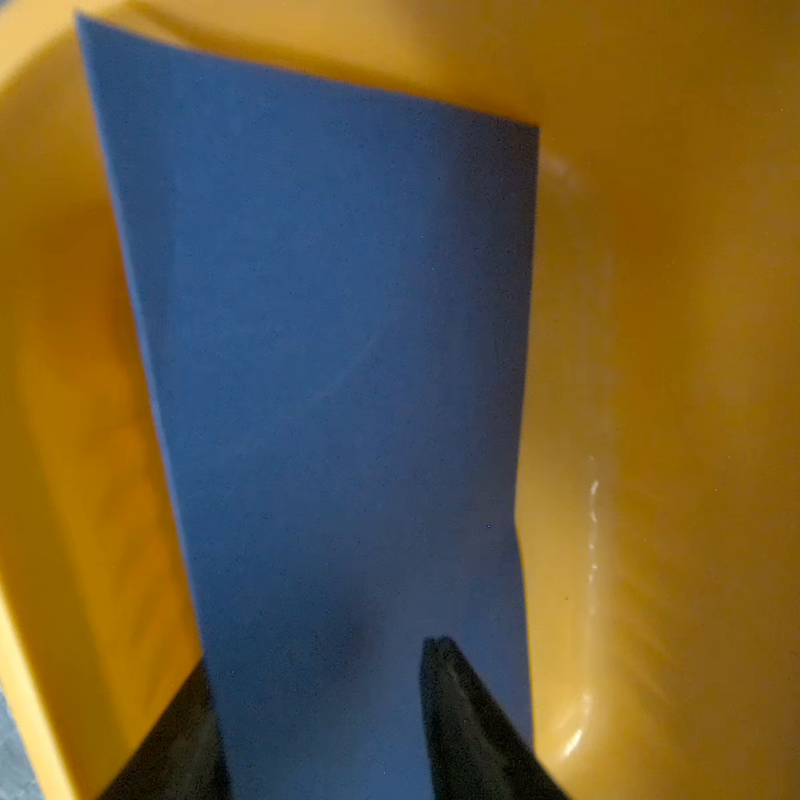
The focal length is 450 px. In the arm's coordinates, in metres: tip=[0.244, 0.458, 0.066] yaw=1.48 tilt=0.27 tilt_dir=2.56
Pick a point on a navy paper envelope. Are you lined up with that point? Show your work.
Navy paper envelope: at (325, 209)
Going straight down, the gripper lands at: (324, 528)
Gap right in the picture ~ -0.005 m
Gap up in the picture ~ 0.083 m
Picture right, in the arm's axes = (cos(yaw), sin(yaw)) = (cos(1.48), sin(1.48)) = (0.091, 0.996)
Picture up, in the arm's axes = (-sin(yaw), cos(yaw)) = (-0.996, 0.091)
Move = gap right * picture right + gap up * picture up = -0.005 * (0.091, 0.996) + 0.083 * (-0.996, 0.091) = (-0.083, 0.003) m
New position = tip + move = (0.244, 0.458) + (-0.083, 0.003) = (0.161, 0.461) m
Distance to move = sqrt((-0.083)**2 + 0.003**2) = 0.083 m
Lined up (within 0.02 m)? 0.083 >= 0.02, so no
